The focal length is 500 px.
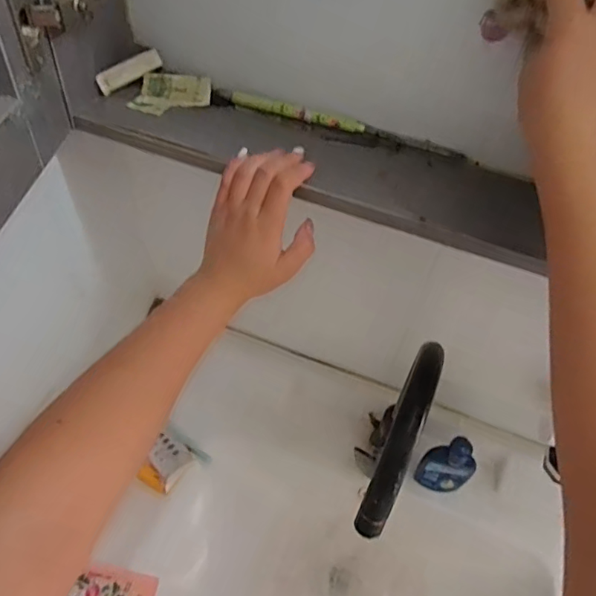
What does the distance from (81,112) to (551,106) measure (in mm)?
380

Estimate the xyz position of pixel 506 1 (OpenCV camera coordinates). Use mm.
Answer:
(139, -198, 335)

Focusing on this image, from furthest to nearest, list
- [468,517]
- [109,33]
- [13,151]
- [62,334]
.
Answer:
[468,517], [62,334], [109,33], [13,151]

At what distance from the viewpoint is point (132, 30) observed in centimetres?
48.0

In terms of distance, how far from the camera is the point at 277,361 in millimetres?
720

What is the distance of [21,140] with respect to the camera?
1.200 feet

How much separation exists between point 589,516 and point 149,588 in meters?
0.511

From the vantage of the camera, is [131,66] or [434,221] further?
[131,66]

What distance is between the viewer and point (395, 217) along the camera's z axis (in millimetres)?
389

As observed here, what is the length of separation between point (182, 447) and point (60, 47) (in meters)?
0.476

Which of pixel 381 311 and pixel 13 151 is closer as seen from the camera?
pixel 13 151

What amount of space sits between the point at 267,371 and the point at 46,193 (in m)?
0.375

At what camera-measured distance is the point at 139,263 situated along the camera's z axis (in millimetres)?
645

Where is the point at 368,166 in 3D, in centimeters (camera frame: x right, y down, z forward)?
(5.9, -11.2, 42.4)

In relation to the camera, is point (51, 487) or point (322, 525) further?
point (322, 525)

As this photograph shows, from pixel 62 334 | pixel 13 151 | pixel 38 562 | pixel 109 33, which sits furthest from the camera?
pixel 62 334

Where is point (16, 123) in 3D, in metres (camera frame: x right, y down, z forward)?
(-0.202, -0.125, 0.360)

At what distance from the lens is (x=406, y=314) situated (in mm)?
621

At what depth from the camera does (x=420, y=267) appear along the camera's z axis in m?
0.605

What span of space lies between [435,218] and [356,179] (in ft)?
0.237

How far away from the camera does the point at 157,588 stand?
577mm

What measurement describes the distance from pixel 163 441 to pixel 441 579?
0.411m

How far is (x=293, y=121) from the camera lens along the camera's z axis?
457 millimetres
